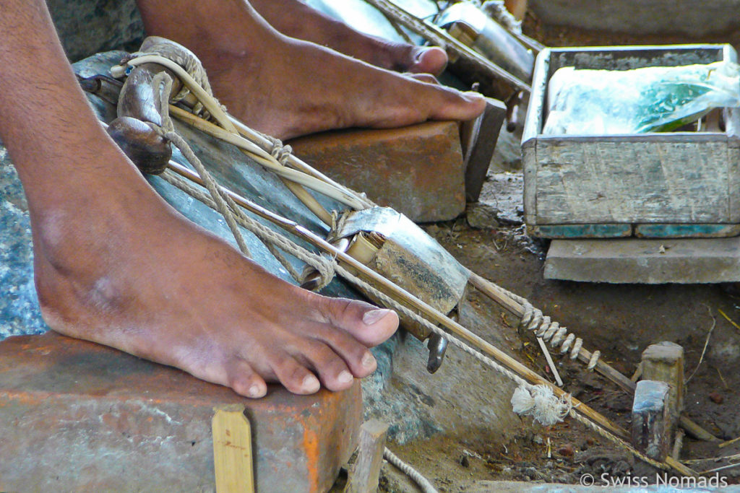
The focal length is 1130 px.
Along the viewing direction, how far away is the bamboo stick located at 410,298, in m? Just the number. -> 0.812
